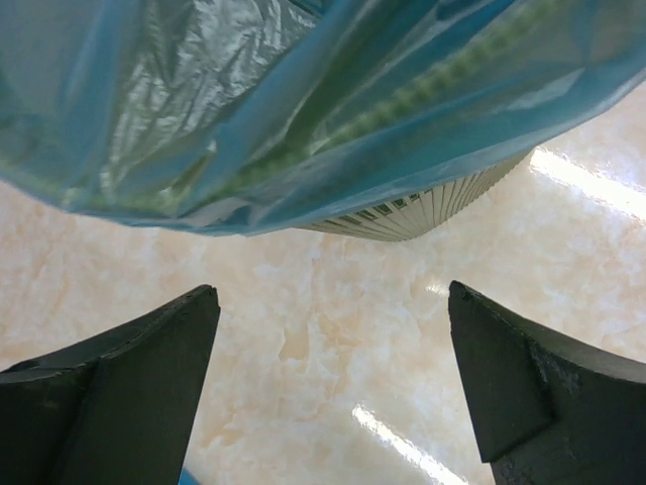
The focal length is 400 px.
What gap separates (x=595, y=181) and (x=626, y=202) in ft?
0.088

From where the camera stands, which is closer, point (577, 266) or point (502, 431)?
point (502, 431)

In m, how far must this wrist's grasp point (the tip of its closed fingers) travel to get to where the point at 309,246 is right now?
0.226

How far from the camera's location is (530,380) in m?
0.085

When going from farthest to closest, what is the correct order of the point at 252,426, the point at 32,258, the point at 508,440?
1. the point at 32,258
2. the point at 252,426
3. the point at 508,440

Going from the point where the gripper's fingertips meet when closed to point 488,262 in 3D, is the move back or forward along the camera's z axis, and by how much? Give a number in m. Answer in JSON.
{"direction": "forward", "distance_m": 0.177}

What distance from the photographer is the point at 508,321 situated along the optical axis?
0.103 metres

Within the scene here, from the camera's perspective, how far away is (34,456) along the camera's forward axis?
63mm

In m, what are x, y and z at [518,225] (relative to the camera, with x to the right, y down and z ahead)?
(0.156, -0.014, 0.321)

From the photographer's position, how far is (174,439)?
109mm

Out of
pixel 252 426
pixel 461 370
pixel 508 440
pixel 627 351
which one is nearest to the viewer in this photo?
pixel 508 440

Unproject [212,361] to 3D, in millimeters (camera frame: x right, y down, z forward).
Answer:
(-116, 118, 395)

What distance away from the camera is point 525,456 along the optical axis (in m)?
0.088

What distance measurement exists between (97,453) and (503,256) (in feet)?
1.026

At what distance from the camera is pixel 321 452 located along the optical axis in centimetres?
35.3

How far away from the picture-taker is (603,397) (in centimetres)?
6.3

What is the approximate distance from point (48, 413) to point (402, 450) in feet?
1.071

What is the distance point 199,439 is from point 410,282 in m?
0.261

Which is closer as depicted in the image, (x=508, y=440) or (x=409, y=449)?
(x=508, y=440)

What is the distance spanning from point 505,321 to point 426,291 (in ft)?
0.788

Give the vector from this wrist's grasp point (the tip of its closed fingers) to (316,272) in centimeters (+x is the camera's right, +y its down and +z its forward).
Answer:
(-1.2, 0.8, 22.0)

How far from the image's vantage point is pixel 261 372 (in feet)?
1.238

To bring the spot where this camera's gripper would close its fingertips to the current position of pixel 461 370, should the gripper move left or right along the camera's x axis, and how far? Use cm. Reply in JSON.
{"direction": "right", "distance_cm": 4.4}

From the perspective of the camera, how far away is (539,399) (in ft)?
0.268

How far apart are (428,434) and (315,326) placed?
0.132 meters

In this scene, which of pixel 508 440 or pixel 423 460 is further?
pixel 423 460

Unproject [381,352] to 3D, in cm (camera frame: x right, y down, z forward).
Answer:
(4.6, 9.5, 34.5)
